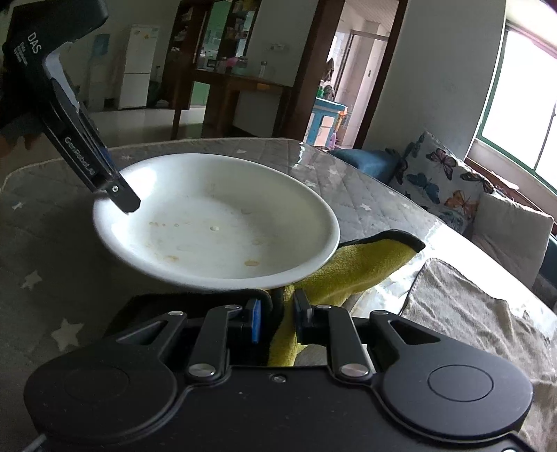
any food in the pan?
No, the pan is empty.
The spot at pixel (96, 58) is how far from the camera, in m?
The camera is 2.5 meters from the spot at pixel (96, 58).
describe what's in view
A frying pan with a white interior and a black handle sits on a table with a grey star-patterned cover, with a yellow and black cloth at the gripper and cushions in the background.
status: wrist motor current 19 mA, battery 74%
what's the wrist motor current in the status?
19 mA
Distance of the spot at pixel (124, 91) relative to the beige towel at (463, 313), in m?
Best guess: 4.3 meters.
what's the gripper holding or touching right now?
A yellow and black cloth
